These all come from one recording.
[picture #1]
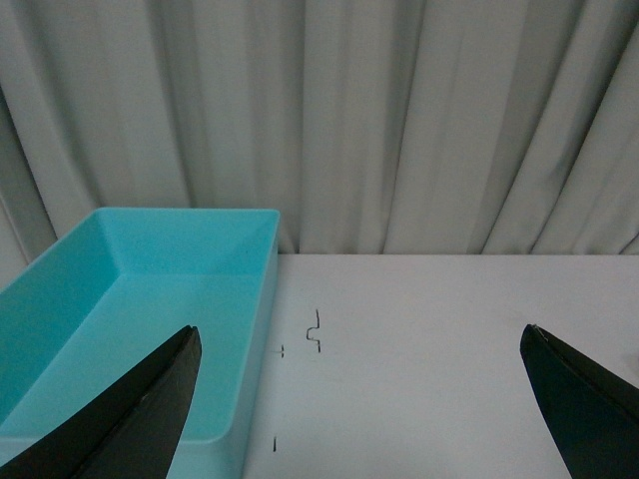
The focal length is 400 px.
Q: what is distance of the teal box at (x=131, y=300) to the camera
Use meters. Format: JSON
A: {"result_m": 0.505}
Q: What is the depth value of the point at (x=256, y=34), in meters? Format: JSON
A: {"result_m": 0.427}
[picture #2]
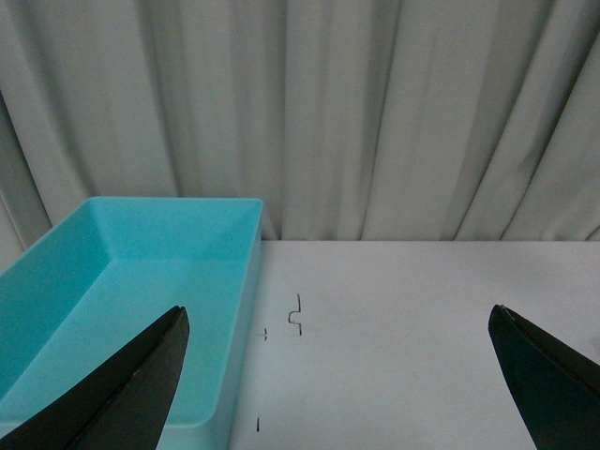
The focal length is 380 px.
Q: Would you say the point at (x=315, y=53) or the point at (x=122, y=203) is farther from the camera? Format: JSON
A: {"result": "point at (x=122, y=203)"}
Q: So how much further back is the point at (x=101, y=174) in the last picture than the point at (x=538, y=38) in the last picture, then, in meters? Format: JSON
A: {"result_m": 0.089}
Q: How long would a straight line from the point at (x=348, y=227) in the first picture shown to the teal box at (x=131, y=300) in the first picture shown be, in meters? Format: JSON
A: {"result_m": 0.308}
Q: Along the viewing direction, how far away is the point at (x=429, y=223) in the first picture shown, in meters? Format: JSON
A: {"result_m": 0.577}
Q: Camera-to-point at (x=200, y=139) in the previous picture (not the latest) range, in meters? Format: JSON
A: {"result_m": 0.502}
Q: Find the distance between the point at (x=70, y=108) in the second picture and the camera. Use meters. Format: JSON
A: {"result_m": 0.478}
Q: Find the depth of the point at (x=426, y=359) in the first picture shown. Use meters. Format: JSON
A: {"result_m": 0.435}
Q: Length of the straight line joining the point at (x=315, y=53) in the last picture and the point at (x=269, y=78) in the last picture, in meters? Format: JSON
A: {"result_m": 0.063}
